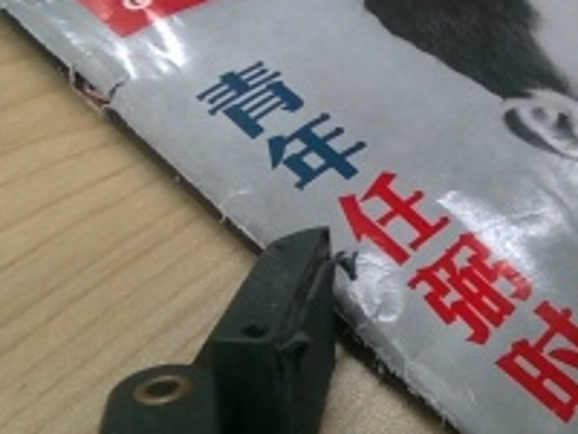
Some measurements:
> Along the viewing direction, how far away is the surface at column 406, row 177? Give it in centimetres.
approx. 11.2 centimeters
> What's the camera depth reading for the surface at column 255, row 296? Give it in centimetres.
approx. 7.8 centimeters
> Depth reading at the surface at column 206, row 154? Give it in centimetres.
approx. 11.7 centimeters
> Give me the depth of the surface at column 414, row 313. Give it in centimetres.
approx. 9.4 centimeters
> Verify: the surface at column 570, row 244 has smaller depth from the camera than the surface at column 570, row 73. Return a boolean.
true
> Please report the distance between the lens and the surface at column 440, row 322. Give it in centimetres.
approx. 9.2 centimeters
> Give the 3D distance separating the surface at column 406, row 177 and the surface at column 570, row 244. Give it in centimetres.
approx. 3.1 centimeters
